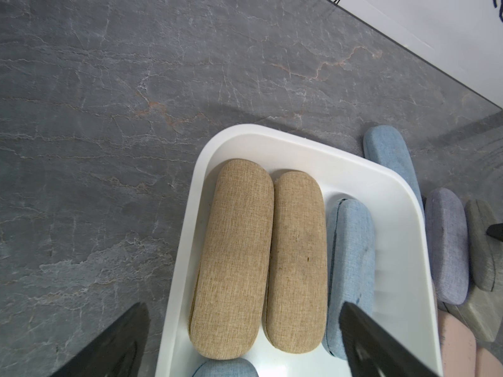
[request] For the blue fabric case seen at <351, 231> to end up horizontally centred in the image, which way sideways does it need to move?
[reply] left
[request] To be placed on the white storage bin seen at <345, 174>, does the blue fabric case seen at <351, 231> have to go down or up in the frame?
[reply] up
[request] Would the fingertips go beyond being level with the blue fabric case seen at <351, 231> if the gripper moved 0.06m the way it points?
[reply] no
[request] If the goal is clearance from the white storage bin seen at <345, 174>, is the correct sideways move for the gripper right or left?
[reply] left
[request] Does a 0.3m forward stroke of the gripper leave the fingertips short of the white storage bin seen at <345, 174>?
[reply] no
